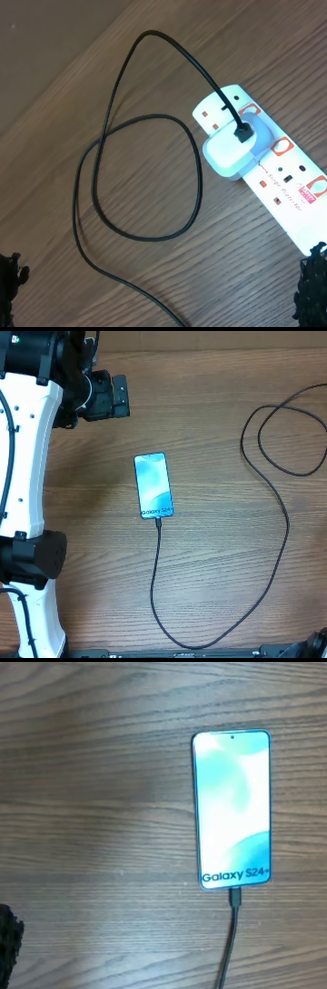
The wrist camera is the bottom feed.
Q: Need the phone at 232,808's length. Measure in centimetres.
A: 15.6 centimetres
Q: width of the phone at 232,808 (centimetres)?
A: 7.4 centimetres
Q: Depth of the phone at 232,808 from the viewer (centimetres)?
A: 35.6 centimetres
